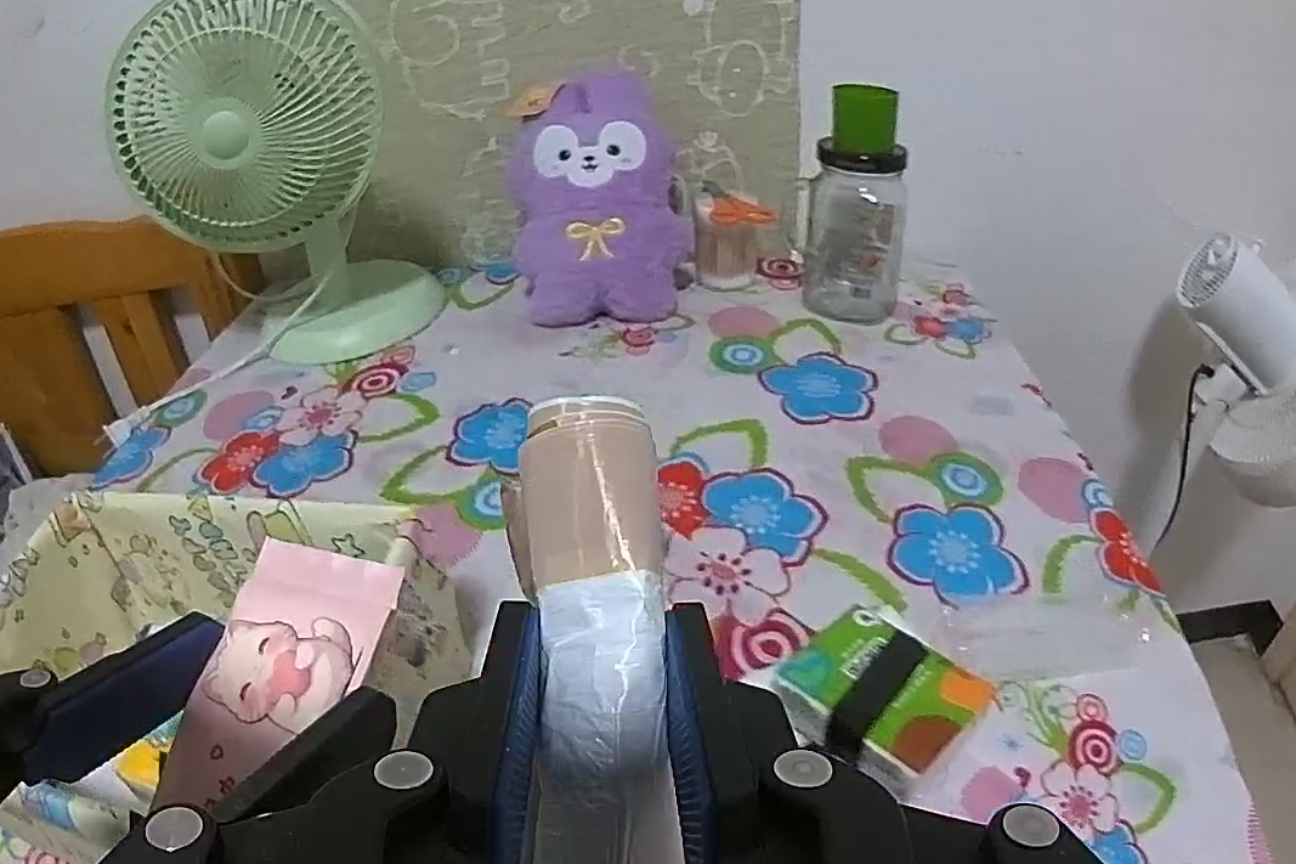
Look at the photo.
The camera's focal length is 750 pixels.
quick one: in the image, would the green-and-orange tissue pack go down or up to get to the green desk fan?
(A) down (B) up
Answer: B
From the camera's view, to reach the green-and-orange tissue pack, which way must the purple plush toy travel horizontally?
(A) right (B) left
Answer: A
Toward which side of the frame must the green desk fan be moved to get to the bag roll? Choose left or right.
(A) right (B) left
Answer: A
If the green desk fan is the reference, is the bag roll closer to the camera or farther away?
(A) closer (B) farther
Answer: A
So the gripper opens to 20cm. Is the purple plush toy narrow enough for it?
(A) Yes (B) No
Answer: A
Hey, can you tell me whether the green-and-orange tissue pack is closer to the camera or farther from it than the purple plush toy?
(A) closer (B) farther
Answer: A
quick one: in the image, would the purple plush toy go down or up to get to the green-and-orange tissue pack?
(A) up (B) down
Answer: B
